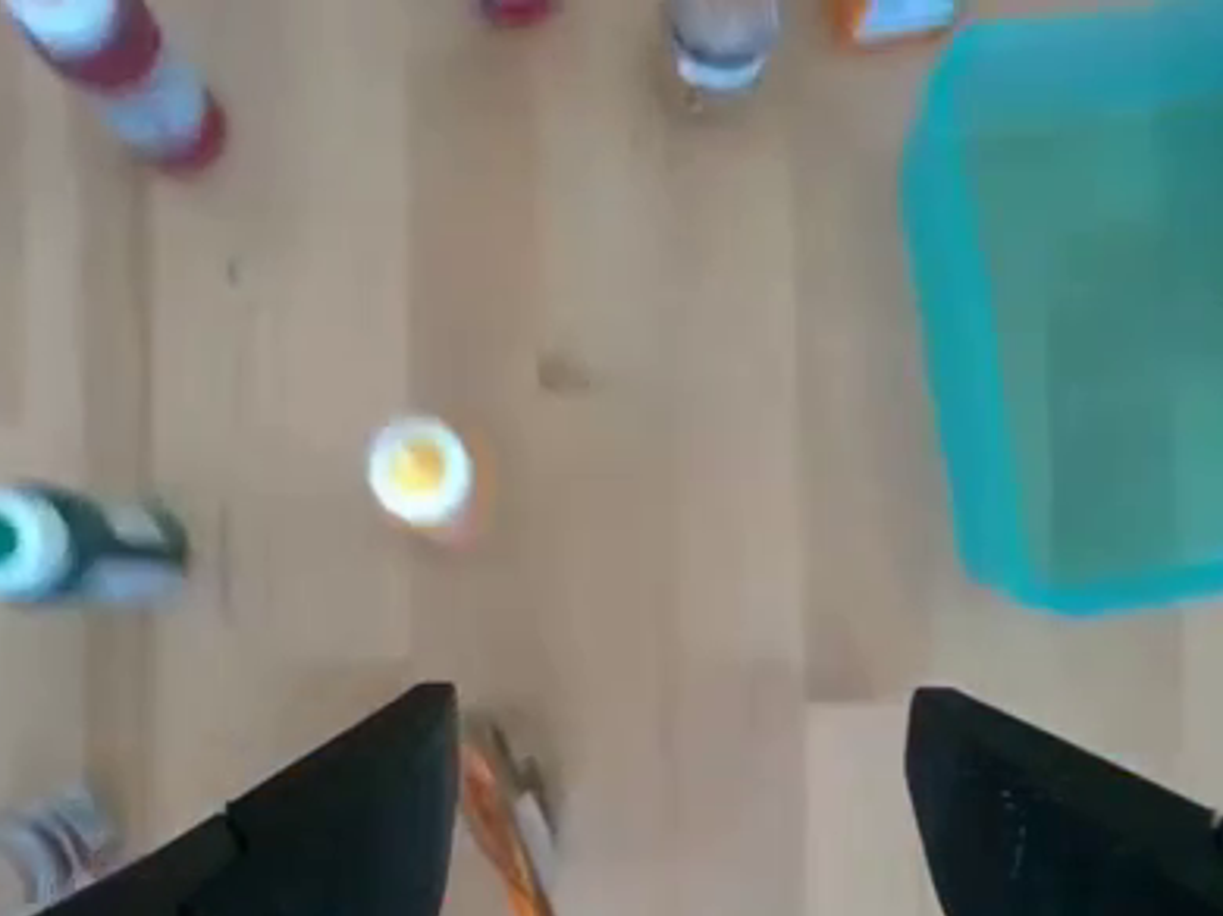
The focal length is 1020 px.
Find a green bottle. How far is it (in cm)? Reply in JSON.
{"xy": [42, 547], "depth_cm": 27.5}
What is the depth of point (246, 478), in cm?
36.8
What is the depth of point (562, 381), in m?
0.372
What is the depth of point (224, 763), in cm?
36.5
